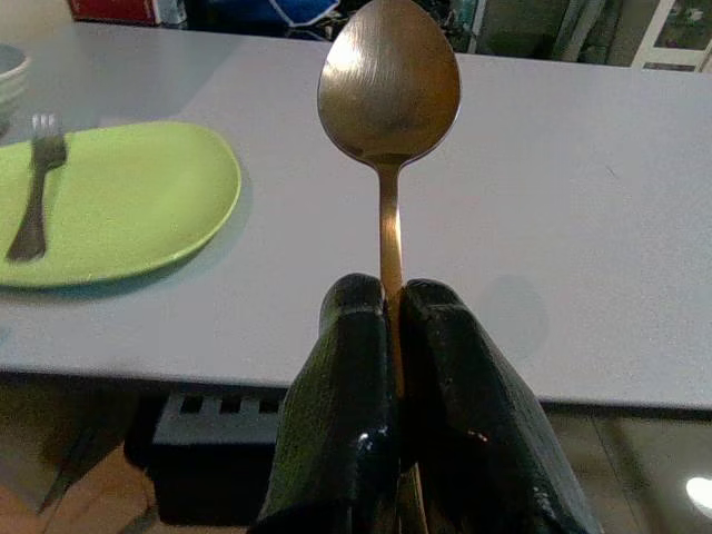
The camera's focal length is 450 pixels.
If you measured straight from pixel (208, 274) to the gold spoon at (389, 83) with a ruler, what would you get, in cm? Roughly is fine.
17 cm.
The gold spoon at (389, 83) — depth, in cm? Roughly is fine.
13 cm.
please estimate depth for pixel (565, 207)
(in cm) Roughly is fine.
34 cm.
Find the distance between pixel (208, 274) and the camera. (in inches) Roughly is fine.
10 in.
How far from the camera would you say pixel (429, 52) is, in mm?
127 mm.
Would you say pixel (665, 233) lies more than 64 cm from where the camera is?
No.
